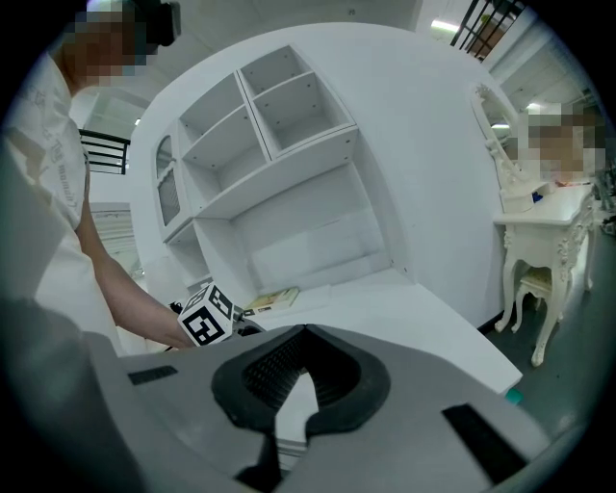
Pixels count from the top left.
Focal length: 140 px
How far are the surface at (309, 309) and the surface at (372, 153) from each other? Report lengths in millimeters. 544 millimeters
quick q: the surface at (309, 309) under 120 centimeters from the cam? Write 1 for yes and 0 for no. 1
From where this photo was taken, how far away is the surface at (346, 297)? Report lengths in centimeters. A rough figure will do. 50 centimeters
